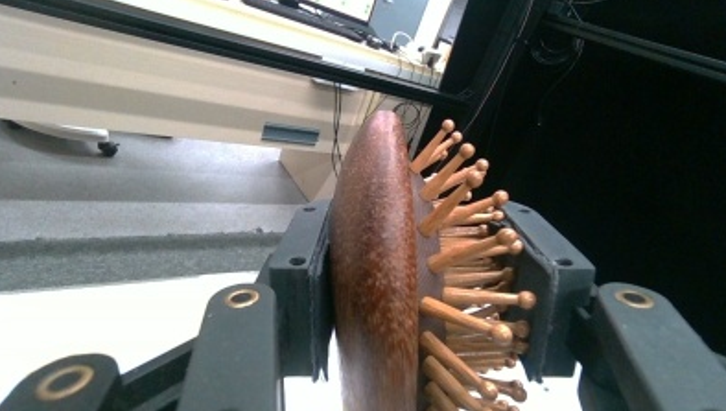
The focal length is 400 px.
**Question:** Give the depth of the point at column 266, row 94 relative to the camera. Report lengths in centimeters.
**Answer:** 131.7

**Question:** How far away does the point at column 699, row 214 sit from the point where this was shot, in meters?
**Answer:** 0.965

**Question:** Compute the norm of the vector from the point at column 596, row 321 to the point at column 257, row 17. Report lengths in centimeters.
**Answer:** 128.1

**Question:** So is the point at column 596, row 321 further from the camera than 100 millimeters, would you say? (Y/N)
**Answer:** N

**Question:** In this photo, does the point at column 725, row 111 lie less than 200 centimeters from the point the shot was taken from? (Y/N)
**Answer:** Y

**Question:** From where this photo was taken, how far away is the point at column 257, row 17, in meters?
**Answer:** 1.165

